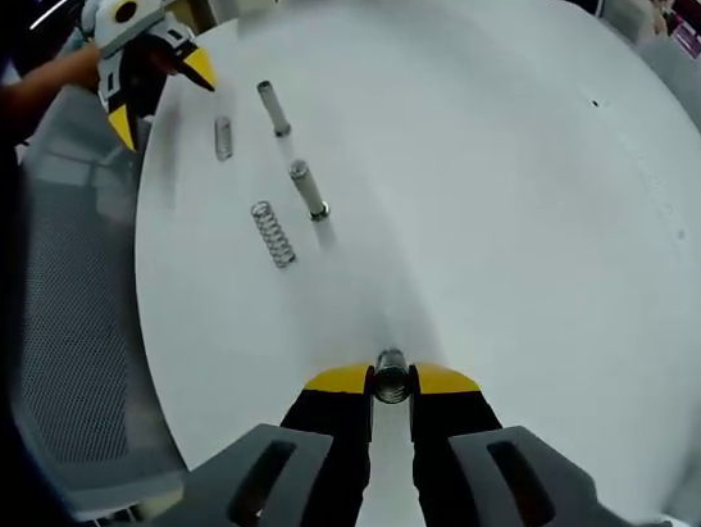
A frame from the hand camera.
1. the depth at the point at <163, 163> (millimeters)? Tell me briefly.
Seen from the camera, the point at <163, 163> lies at a depth of 239 mm.
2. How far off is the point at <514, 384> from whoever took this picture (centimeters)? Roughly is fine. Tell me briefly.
The depth of the point at <514, 384> is 15 cm.
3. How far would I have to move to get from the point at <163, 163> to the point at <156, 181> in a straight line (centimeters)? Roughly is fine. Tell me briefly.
Measured point to point, the point at <163, 163> and the point at <156, 181> are 2 cm apart.
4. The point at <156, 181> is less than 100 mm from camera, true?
no
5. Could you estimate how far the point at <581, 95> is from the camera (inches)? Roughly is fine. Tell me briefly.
In camera coordinates, the point at <581, 95> has a depth of 8 in.
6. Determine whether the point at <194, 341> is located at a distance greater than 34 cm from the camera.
no
